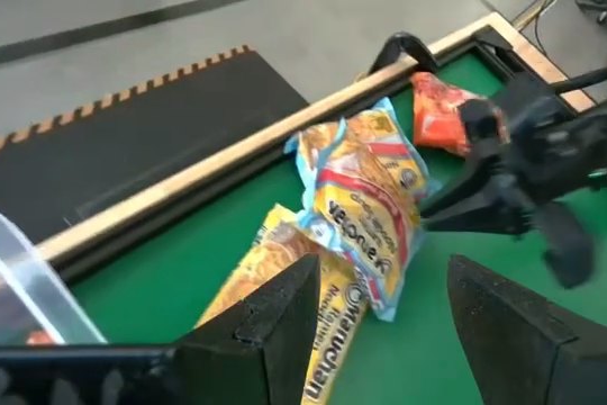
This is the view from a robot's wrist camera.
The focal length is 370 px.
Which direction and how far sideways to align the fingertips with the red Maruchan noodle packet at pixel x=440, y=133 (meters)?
right: 0.094

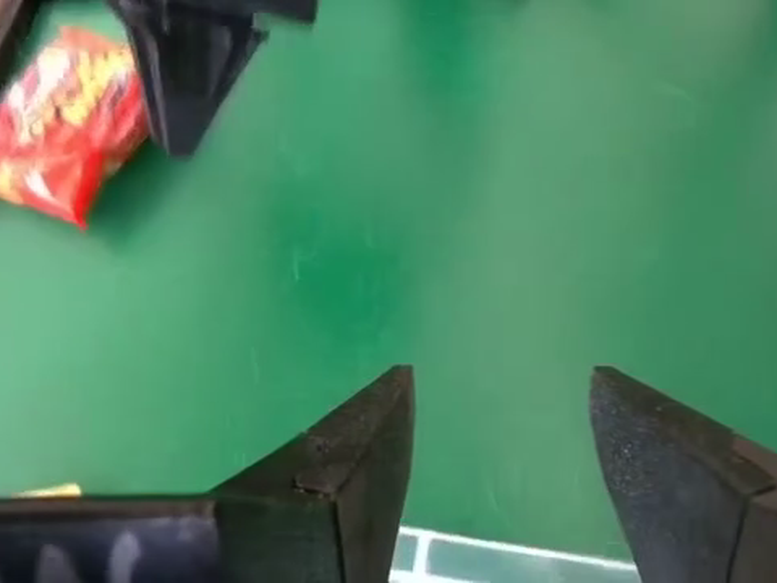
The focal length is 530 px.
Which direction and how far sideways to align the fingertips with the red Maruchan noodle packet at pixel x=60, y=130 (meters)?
left: 0.280

